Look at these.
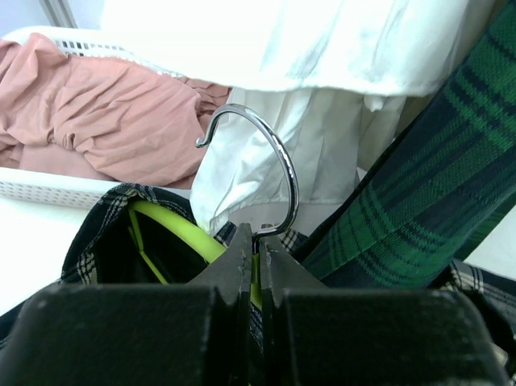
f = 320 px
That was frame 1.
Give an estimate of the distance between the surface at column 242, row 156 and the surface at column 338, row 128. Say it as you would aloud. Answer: seven centimetres
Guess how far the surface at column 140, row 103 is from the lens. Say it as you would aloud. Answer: forty-two centimetres
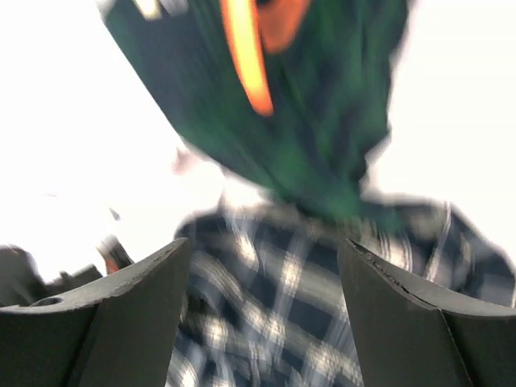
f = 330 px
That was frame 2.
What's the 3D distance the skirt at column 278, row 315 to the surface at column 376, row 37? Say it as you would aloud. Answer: forty-two centimetres
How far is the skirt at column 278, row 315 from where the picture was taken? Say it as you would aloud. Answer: forty-four centimetres
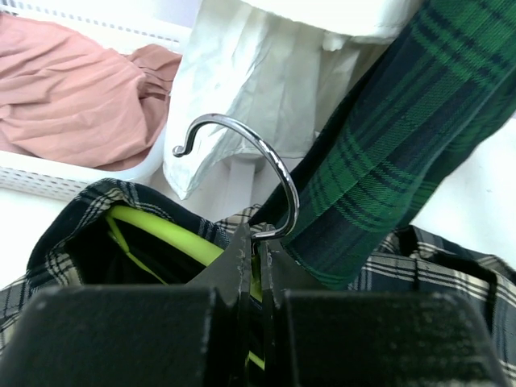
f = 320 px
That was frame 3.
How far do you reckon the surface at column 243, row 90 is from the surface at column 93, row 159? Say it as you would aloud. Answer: twenty-four centimetres
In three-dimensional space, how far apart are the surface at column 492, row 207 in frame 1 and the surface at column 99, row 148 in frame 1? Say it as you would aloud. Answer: thirty-seven centimetres
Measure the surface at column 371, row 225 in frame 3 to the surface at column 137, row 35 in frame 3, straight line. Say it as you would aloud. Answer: forty-four centimetres
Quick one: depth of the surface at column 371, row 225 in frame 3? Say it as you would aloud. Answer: seventeen centimetres
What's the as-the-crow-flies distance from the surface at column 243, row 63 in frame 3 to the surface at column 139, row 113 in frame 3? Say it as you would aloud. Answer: twenty-six centimetres
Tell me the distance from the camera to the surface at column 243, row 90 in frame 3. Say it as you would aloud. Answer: seventeen centimetres
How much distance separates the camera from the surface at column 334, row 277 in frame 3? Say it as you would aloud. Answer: twenty centimetres
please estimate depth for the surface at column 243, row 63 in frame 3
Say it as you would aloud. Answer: sixteen centimetres
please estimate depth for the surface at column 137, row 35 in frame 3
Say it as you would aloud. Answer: forty-five centimetres
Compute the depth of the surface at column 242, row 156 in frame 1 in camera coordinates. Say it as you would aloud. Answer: sixteen centimetres
